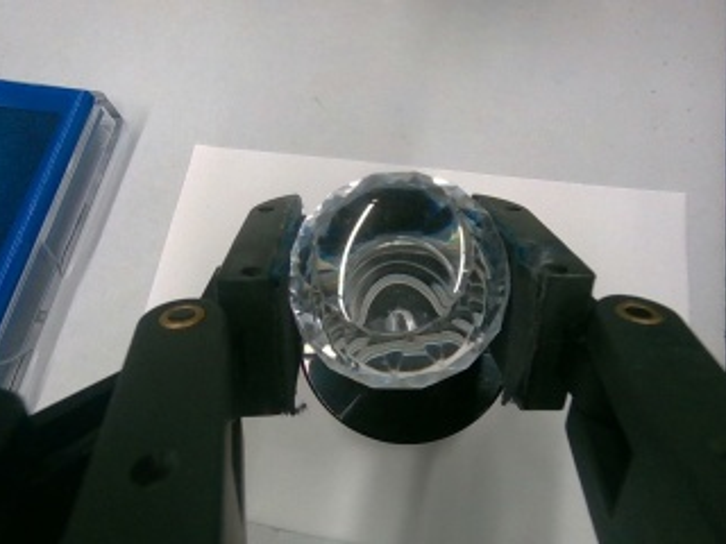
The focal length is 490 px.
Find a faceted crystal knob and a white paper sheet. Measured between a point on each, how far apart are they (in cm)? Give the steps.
Faceted crystal knob: at (398, 259), depth ~ 10.2 cm
White paper sheet: at (482, 486), depth ~ 12.0 cm
Gap in the image plane ~ 5.9 cm
Depth gap = 12.0 - 10.2 = 1.8 cm
Straight-line distance = sqrt(gap in the image plane**2 + depth gap**2) = sqrt(5.9**2 + 1.8**2) = 6.2 cm
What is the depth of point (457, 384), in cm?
10.5
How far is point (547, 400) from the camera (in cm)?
8.9
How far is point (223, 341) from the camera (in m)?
0.073
